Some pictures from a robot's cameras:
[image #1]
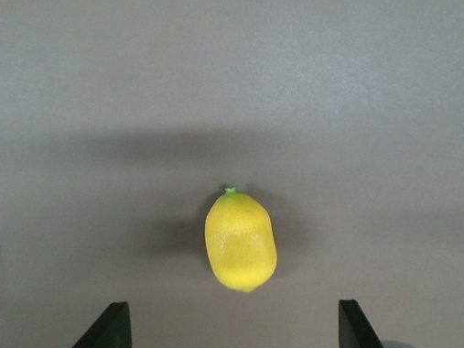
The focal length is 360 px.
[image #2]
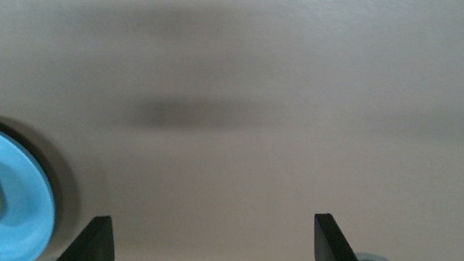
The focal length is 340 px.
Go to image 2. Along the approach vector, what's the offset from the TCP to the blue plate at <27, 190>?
Approx. 9.0 inches
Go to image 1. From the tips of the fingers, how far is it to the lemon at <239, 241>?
Approx. 4.9 inches
